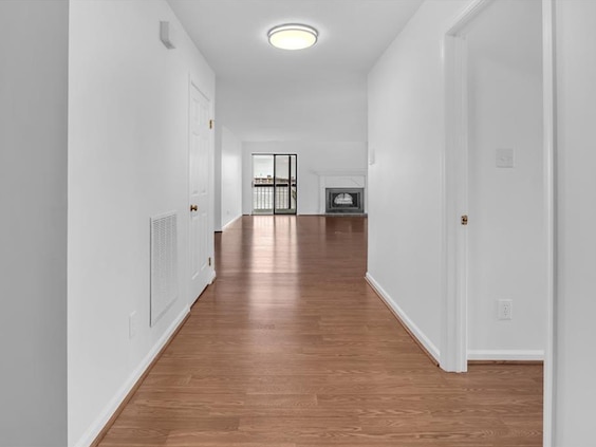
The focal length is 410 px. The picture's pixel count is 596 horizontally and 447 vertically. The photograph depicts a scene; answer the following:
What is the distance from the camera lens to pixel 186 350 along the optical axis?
264 cm

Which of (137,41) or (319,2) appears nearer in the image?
(137,41)

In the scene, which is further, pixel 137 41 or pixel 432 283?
pixel 432 283

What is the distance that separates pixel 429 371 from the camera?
7.89 feet

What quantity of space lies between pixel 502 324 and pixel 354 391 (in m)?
1.07

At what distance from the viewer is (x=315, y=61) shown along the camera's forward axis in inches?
159

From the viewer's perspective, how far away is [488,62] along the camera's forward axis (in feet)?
8.03

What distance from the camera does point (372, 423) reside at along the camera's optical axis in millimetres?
1844

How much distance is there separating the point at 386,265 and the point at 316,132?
638cm

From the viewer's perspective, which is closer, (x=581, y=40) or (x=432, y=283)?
(x=581, y=40)

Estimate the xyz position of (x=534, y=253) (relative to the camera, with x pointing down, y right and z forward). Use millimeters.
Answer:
(179, 1424, 2500)

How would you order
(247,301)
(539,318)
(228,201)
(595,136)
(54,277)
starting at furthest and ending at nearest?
(228,201) > (247,301) > (539,318) > (54,277) > (595,136)

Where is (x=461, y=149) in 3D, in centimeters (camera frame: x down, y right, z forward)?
(-43, 95, 239)

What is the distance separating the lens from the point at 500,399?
2.08 metres

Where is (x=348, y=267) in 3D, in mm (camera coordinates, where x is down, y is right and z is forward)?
(586, 658, 5378)

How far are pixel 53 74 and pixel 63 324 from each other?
0.90 m

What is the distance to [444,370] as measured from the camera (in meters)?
2.42

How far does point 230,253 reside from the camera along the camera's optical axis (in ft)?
21.0

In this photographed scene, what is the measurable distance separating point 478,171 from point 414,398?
4.42 ft

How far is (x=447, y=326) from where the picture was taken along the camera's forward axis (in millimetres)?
2431

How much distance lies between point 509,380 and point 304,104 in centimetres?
489

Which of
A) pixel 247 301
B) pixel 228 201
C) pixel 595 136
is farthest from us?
pixel 228 201

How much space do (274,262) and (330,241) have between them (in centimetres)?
233
